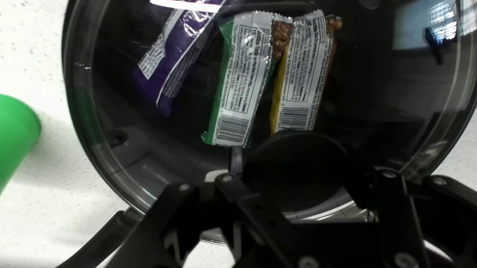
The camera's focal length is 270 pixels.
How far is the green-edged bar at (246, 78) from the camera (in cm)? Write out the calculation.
True size ≈ 3.7 cm
Endpoints: (220, 74), (266, 82)
Size in the image = √((266 - 220)² + (82 - 74)²) = 47 px
Distance = focal length × true size / size in the image = 270 × 3.7 / 47 = 21.3 cm
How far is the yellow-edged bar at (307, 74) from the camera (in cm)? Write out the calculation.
True size ≈ 3.8 cm
Endpoints: (281, 67), (325, 79)
Size in the image = √((325 - 281)² + (79 - 67)²) = 46 px
Distance = focal length × true size / size in the image = 270 × 3.8 / 46 = 22.3 cm
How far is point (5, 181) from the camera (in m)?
0.217
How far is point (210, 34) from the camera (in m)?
0.205
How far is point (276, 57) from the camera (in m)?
0.211
